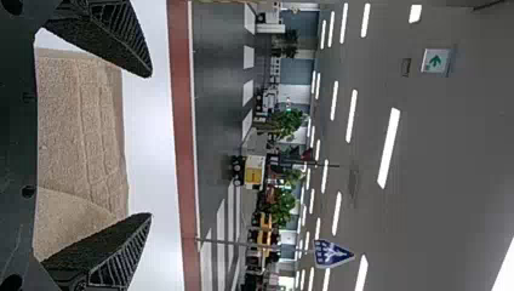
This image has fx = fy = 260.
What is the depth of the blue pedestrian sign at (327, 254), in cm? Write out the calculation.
Actual size: about 48.7 cm
Edge pixels: (314, 254), (353, 254)
Size in the image = 353 - 314 = 39 px
Depth = focal length * actual size / size in the image = 260 * 48.7 / 39 = 324.7 cm
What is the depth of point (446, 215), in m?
2.540
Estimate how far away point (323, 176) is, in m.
9.235
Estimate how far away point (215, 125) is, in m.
4.167
